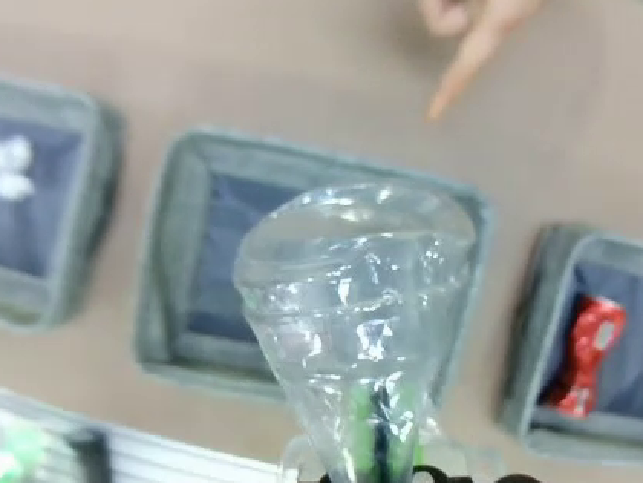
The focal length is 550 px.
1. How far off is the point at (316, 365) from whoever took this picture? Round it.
Estimated at 11 cm.
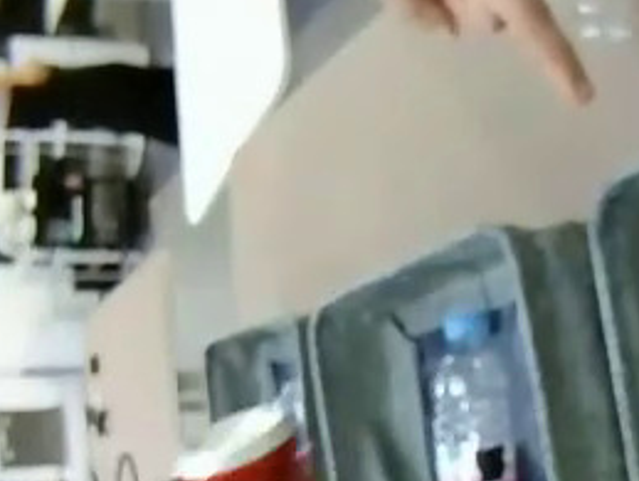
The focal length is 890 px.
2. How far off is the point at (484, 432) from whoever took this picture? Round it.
Estimated at 62 cm.
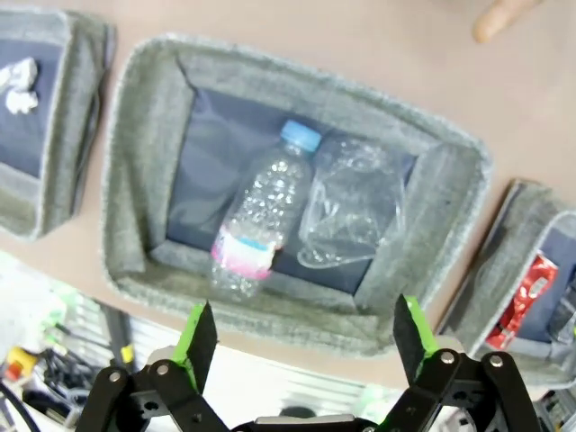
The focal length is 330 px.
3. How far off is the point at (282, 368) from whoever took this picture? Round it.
Estimated at 58 cm.
